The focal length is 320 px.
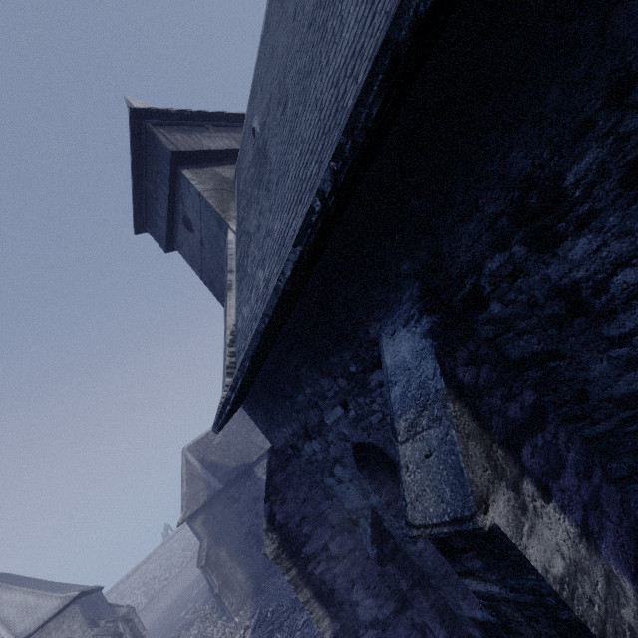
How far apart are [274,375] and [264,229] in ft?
7.66

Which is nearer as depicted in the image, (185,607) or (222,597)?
(222,597)

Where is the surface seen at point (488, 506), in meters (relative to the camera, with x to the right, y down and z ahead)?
(0.92, 1.01, 1.72)

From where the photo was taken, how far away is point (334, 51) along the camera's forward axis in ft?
9.88

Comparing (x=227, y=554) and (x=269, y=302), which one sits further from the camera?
(x=227, y=554)

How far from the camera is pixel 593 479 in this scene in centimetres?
215

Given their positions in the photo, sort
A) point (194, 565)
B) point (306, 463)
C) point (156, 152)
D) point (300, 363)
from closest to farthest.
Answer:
point (300, 363), point (306, 463), point (156, 152), point (194, 565)

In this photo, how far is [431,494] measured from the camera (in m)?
2.02

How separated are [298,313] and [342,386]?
3.50 ft

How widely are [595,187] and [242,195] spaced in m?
7.44

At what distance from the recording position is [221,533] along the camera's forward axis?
23.0 meters

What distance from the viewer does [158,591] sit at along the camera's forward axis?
55781mm

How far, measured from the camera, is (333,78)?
2967 millimetres

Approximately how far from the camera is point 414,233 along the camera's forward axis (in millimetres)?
2576

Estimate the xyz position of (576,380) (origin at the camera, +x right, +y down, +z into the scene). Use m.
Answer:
(1.80, 0.43, 2.23)

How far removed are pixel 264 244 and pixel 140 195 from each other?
8251 mm

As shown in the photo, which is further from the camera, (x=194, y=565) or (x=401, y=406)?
(x=194, y=565)

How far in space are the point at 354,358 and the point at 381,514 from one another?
263cm

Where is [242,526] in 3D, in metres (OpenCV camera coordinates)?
(-5.46, 14.89, 22.86)

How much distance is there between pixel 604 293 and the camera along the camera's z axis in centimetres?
194

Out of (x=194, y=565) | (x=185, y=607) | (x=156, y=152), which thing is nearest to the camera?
(x=156, y=152)

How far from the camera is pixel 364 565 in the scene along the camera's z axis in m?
5.36

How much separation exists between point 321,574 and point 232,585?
22.6 meters
